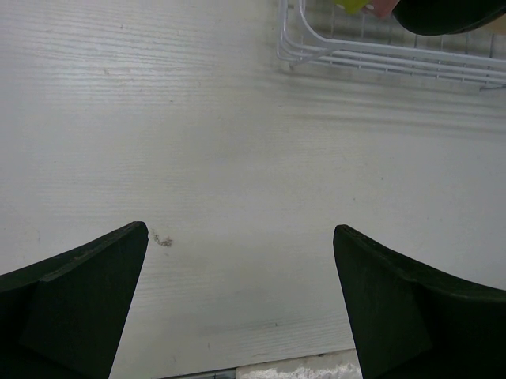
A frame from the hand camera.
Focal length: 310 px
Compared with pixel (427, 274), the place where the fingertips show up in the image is higher.
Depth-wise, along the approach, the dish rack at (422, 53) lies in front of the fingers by 12 centimetres.
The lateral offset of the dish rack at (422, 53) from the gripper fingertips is 12 centimetres right.
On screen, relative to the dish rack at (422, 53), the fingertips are lower.
